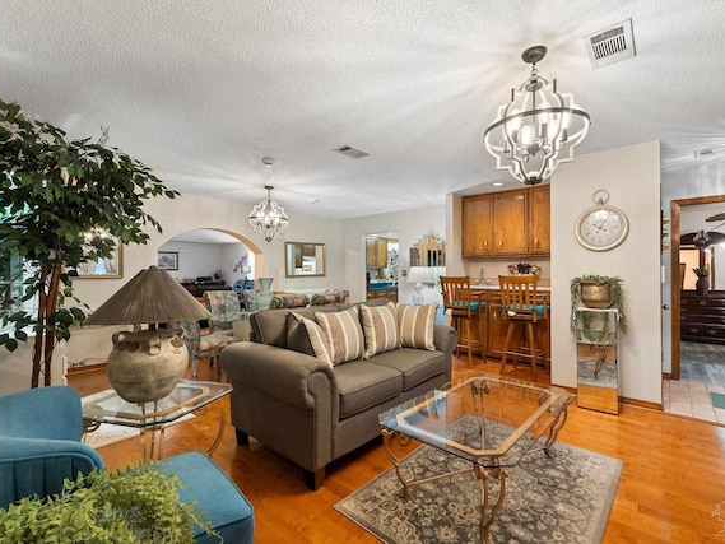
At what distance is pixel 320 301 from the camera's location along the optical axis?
4463 mm

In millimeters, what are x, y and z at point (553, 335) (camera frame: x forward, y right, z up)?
(3510, 2011, -670)

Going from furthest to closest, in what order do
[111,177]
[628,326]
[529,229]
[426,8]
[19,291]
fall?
[529,229]
[628,326]
[19,291]
[111,177]
[426,8]

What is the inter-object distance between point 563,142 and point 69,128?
3.52 meters

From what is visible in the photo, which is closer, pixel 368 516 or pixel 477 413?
pixel 368 516

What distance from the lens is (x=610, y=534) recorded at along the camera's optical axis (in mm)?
1563

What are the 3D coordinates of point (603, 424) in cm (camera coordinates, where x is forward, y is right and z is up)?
(268, 195, -124)

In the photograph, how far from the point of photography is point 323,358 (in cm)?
232

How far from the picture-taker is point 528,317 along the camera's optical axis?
3.82 metres

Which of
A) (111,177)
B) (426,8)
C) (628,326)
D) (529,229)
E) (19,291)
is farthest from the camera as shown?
(529,229)

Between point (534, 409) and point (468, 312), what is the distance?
2.31m

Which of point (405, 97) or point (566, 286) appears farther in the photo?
point (566, 286)

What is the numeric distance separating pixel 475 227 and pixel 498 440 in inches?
144

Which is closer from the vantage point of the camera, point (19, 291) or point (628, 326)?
point (19, 291)

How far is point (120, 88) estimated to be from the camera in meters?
2.21

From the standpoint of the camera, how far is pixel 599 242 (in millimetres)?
3167

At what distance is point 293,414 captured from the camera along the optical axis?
204 cm

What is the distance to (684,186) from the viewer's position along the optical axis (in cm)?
360

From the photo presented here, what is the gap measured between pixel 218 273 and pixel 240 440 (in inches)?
375

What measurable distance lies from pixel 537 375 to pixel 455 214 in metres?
2.44

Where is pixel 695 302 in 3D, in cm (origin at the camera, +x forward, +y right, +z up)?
(533, 540, -50)

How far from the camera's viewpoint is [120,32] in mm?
1701

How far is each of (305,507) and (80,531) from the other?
1406mm
